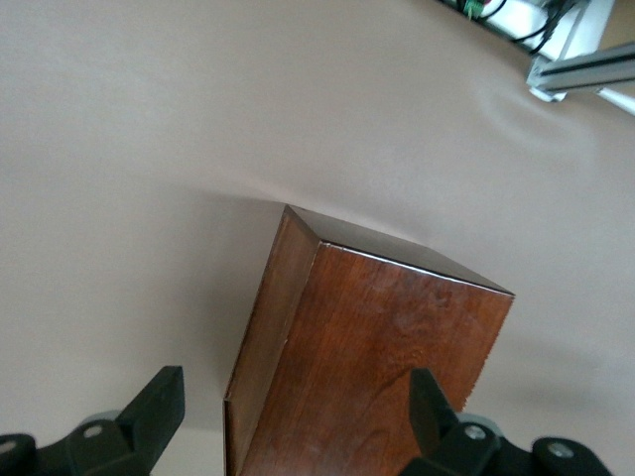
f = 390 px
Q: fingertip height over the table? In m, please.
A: 0.433 m
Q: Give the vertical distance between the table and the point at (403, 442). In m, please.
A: 0.213 m
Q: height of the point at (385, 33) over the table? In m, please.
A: 0.000 m
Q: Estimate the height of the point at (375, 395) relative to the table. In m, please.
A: 0.213 m
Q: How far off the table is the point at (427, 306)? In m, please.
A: 0.213 m
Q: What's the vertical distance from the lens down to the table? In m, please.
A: 0.573 m
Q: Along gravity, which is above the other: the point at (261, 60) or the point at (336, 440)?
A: The point at (336, 440)
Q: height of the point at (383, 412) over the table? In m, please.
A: 0.213 m
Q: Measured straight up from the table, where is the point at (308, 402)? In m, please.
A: 0.214 m
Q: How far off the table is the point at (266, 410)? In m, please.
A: 0.214 m
